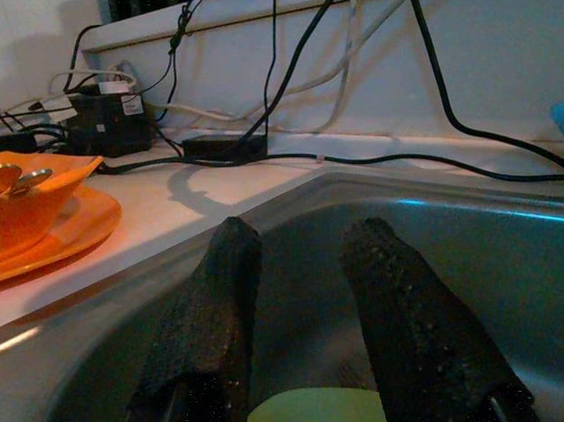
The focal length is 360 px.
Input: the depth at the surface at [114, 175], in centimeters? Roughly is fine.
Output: about 51 centimeters
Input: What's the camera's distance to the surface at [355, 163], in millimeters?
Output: about 448 millimeters
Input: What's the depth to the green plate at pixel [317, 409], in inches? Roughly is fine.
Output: about 12 inches
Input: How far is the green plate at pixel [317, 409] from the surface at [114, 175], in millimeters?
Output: about 402 millimeters
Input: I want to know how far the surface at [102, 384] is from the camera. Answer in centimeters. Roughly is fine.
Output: about 18 centimeters
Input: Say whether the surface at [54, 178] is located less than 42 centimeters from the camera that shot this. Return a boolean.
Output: true
